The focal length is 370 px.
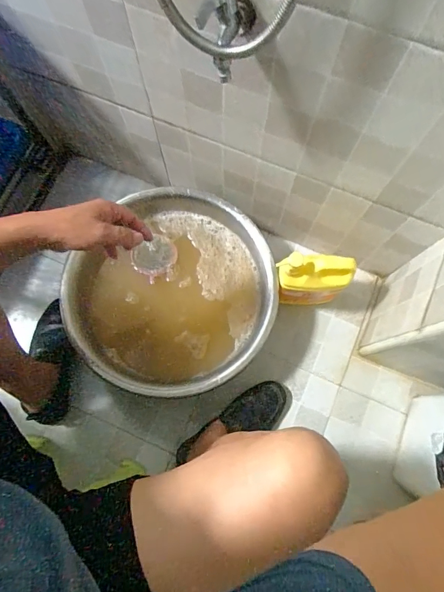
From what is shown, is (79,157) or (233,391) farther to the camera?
(79,157)

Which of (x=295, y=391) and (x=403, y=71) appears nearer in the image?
(x=403, y=71)

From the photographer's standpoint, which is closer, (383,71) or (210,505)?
(210,505)

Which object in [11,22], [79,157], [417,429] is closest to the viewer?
[11,22]

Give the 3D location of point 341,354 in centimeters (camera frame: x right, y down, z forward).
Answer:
(28.6, 14.1, 89.5)

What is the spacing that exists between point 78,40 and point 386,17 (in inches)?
19.52

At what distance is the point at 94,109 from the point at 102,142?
0.113 meters

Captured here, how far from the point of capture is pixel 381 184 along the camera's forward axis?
2.063 ft

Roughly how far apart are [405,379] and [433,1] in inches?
28.98

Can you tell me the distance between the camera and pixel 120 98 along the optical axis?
28.51 inches

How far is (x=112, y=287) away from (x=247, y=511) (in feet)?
1.985

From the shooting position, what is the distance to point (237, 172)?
0.768 meters

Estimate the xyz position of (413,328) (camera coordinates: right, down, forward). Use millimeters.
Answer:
(338, 58, 658)

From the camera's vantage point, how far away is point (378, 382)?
874 mm

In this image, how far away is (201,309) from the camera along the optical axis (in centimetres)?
83.4

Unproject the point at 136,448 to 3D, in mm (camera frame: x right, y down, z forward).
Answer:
(-205, 364, 892)

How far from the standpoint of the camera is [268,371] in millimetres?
894

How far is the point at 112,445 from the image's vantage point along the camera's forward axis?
890mm

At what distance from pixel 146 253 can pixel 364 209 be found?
48.3cm

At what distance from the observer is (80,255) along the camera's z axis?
2.825ft

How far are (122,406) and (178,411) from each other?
0.444 feet

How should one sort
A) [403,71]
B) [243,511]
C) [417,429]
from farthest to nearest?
1. [417,429]
2. [403,71]
3. [243,511]

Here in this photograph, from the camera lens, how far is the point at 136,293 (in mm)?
863
